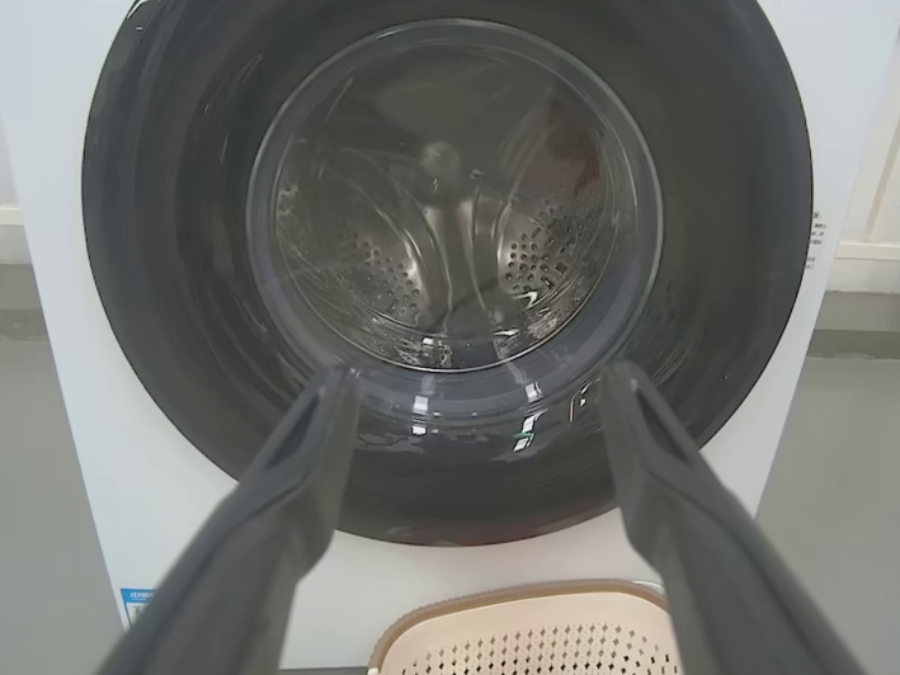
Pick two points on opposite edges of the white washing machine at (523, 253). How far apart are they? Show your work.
Actual size ≈ 57.3 cm
Endpoints: (32, 253), (832, 253)
Apparent size = 832 − 32 = 800 px
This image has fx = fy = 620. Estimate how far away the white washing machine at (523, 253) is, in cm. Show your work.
Depth = focal length × actual size ÷ apparent size = 620 × 57.3 ÷ 800 = 44.4 cm
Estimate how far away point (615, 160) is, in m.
0.460
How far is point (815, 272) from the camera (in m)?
0.475
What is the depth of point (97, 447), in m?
0.493
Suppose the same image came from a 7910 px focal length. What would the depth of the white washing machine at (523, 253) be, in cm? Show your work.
Depth = focal length × actual size ÷ apparent size = 7910 × 57.3 ÷ 800 = 566.6 cm
